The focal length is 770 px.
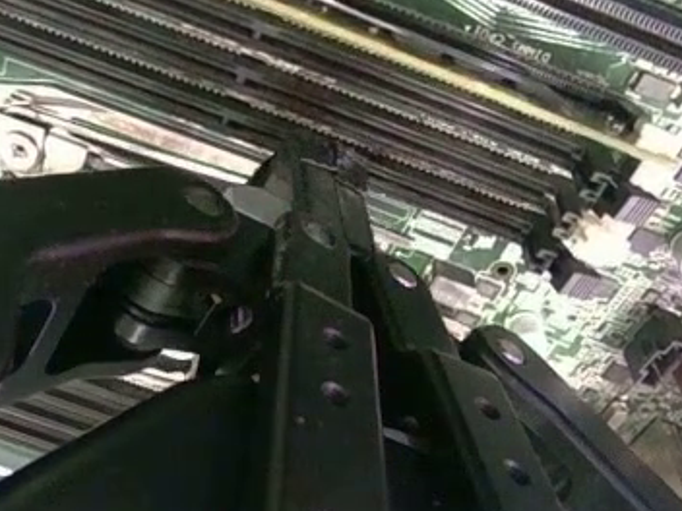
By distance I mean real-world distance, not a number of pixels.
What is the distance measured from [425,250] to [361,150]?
3.3cm

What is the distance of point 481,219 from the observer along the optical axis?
6.82 inches

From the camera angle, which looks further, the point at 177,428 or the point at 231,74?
the point at 231,74

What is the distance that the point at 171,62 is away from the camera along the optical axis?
0.155 meters

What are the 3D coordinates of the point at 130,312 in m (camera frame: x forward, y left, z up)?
(0.103, 0.029, -0.008)

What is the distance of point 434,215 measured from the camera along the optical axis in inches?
6.99

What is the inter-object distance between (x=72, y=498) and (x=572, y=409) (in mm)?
75

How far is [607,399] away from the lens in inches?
8.18

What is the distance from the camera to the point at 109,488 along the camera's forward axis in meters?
0.066

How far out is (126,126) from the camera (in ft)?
0.539

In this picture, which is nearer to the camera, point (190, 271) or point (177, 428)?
point (177, 428)

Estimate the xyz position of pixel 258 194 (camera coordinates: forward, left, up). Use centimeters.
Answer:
(12.8, 1.4, 1.0)

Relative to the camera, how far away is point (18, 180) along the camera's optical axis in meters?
0.089

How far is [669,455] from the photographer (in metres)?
0.202

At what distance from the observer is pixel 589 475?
0.105 meters

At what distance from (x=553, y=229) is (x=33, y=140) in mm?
112

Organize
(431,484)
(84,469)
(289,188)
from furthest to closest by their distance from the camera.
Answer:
(289,188)
(431,484)
(84,469)

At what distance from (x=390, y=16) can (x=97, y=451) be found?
105mm

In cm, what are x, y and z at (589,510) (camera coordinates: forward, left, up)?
(10.4, -3.2, -3.3)

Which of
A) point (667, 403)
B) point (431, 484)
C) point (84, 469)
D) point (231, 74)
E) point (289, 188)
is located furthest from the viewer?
point (667, 403)

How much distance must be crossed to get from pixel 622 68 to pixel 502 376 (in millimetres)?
75

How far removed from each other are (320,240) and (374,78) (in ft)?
0.159

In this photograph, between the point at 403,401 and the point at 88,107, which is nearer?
the point at 403,401
